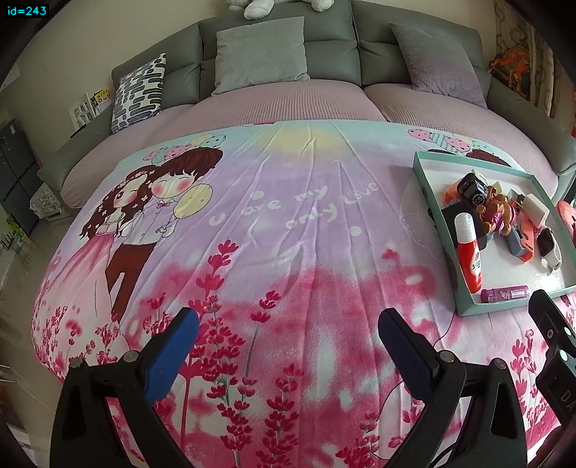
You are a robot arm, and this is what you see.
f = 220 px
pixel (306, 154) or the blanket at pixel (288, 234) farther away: pixel (306, 154)
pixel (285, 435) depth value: 11.7 cm
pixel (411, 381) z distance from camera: 6.9 cm
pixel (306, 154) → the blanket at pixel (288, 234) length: 16.0 cm
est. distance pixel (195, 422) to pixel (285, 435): 7.3 cm
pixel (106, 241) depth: 27.4 cm
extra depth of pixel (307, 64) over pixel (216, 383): 55.6 cm
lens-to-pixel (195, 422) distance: 12.5 cm
